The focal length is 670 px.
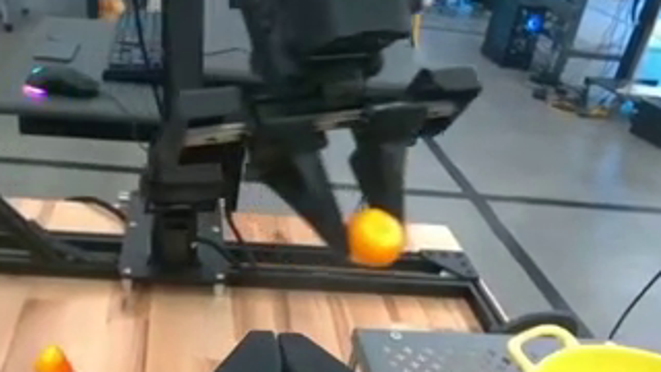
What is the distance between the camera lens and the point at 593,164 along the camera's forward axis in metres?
3.959

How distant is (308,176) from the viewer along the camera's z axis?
14.39 inches

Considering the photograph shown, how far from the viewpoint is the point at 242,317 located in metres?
0.741

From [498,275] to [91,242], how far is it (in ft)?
7.011

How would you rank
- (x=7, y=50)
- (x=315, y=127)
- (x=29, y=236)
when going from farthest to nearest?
1. (x=7, y=50)
2. (x=29, y=236)
3. (x=315, y=127)

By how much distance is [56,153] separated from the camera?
3027mm

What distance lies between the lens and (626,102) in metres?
4.789

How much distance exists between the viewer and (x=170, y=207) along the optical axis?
0.748m

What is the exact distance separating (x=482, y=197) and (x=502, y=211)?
143 mm

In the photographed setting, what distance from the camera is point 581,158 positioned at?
13.227ft

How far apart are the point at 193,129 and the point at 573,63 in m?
5.361

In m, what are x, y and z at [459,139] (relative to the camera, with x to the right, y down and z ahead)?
(0.710, -0.255, 4.013)

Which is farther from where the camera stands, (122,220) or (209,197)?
(122,220)

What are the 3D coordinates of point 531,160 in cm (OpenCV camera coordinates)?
(106.7, -13.0, 388.0)

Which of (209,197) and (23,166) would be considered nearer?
(209,197)

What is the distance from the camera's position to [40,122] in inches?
41.07

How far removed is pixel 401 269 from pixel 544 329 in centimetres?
46.6

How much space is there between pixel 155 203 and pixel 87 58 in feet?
2.055

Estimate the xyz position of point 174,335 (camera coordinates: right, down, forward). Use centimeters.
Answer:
(-16.6, 15.9, 68.8)

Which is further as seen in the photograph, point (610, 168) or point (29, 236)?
point (610, 168)

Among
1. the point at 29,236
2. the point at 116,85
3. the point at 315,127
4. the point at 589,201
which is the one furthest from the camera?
the point at 589,201

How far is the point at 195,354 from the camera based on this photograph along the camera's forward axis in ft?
2.202

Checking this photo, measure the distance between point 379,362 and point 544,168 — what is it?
3510 millimetres
